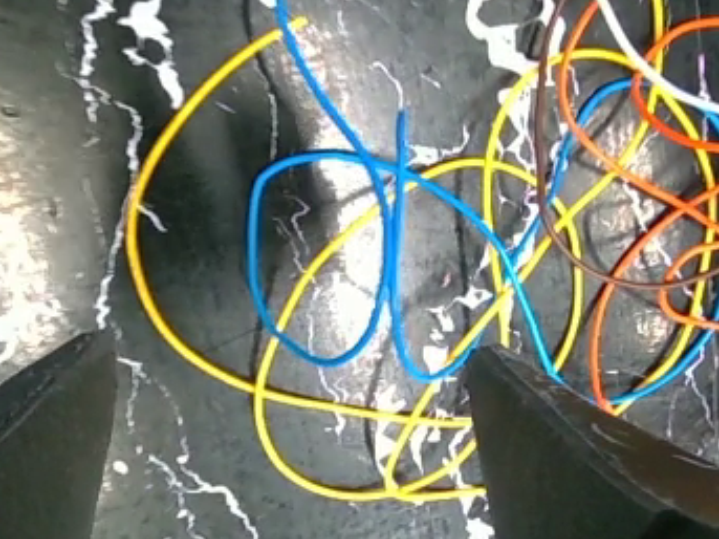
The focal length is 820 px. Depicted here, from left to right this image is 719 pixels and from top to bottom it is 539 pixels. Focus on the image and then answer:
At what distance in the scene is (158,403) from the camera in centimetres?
22.2

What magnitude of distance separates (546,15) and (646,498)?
16.1 cm

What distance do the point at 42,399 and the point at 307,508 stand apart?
14.8cm

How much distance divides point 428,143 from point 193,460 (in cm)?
10.9

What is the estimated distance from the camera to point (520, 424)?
0.397 feet

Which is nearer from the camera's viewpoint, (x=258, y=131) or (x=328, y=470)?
(x=258, y=131)

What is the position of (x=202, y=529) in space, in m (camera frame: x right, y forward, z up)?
(-0.046, 0.235, -0.075)

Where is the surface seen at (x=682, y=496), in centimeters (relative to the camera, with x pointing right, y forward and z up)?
(3.2, 8.3, -2.2)

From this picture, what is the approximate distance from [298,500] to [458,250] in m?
0.09

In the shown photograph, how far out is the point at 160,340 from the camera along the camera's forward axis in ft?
0.71

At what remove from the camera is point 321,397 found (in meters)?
0.23

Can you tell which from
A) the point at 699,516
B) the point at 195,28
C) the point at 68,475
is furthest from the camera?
the point at 195,28

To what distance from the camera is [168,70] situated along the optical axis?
19.9 centimetres

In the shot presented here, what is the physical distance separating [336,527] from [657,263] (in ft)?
0.40

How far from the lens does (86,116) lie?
0.648 ft

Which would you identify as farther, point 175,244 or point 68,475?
point 175,244

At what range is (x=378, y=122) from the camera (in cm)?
21.3

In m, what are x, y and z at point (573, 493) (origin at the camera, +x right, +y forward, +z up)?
(0.026, 0.100, -0.027)

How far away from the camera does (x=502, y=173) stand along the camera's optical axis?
22.4 cm

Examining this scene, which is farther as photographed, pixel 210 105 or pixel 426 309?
pixel 426 309

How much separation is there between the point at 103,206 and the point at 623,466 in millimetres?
152

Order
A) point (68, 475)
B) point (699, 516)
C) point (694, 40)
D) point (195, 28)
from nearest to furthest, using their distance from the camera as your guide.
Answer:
1. point (699, 516)
2. point (68, 475)
3. point (195, 28)
4. point (694, 40)

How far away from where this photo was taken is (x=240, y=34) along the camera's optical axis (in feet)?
0.66
